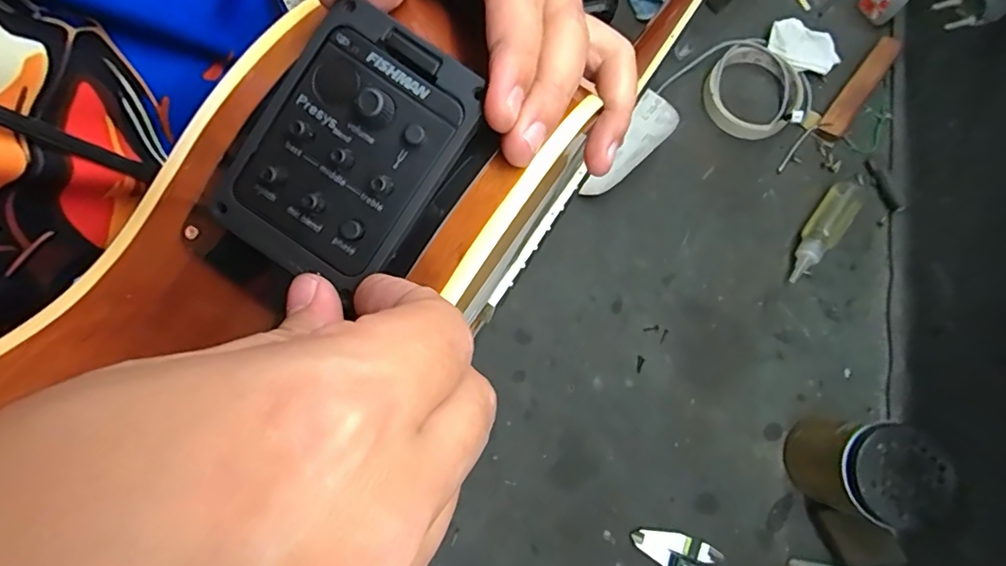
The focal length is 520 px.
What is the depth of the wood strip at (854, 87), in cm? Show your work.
Endpoints: (893, 37), (825, 136)
Real size ≈ 11.2 cm
Apparent size = √((893 − 825)² + (136 − 37)²) = 120 px
Distance from the camera = focal length × real size ÷ apparent size = 520 × 11.2 ÷ 120 = 48.5 cm
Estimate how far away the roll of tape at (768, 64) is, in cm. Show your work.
Endpoints: (701, 92), (797, 92)
Real size ≈ 8.9 cm
Apparent size = 797 − 701 = 96 px
Distance from the camera = focal length × real size ÷ apparent size = 520 × 8.9 ÷ 96 = 48.2 cm
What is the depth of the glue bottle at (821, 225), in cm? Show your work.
Endpoints: (856, 181), (789, 281)
Real size ≈ 10.6 cm
Apparent size = √((856 − 789)² + (281 − 181)²) = 120 px
Distance from the camera = focal length × real size ÷ apparent size = 520 × 10.6 ÷ 120 = 45.9 cm
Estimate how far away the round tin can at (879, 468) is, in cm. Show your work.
Endpoints: (788, 432), (952, 501)
Real size ≈ 13.3 cm
Apparent size = √((952 − 788)² + (501 − 432)²) = 178 px
Distance from the camera = focal length × real size ÷ apparent size = 520 × 13.3 ÷ 178 = 38.9 cm
